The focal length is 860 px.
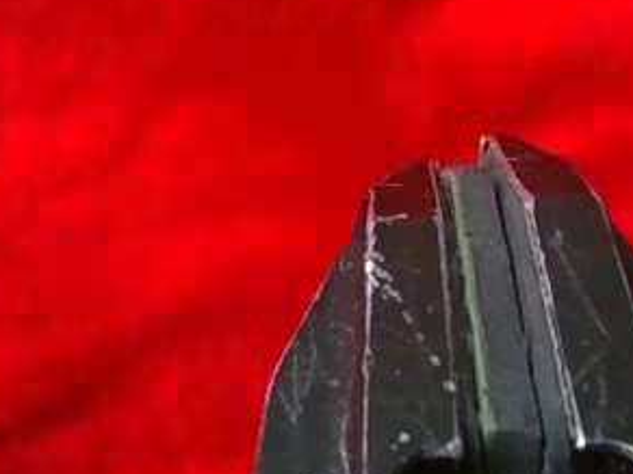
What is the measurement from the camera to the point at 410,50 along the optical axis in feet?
0.36

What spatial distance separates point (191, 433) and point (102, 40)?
4.5 cm

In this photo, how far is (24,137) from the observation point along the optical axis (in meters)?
0.10

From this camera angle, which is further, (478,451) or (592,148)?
(592,148)

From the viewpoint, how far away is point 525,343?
6.4 centimetres

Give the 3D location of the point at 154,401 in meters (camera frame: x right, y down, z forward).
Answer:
(-0.016, 0.017, 0.093)

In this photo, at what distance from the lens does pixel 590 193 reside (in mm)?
75

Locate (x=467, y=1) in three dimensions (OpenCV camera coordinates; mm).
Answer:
(20, -32, 112)

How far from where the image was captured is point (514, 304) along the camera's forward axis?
0.220 feet

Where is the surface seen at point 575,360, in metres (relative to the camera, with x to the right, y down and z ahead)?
(0.018, 0.009, 0.061)

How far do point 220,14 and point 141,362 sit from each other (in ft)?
0.13

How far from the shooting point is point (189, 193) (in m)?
0.10

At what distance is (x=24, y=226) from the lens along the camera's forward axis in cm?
9.5

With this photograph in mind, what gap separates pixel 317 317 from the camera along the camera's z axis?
6.9 centimetres

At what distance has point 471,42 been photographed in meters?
0.11

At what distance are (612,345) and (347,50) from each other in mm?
57

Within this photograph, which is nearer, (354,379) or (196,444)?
(354,379)

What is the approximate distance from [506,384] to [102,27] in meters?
0.06

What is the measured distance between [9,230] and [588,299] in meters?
0.06

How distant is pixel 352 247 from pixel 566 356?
20mm
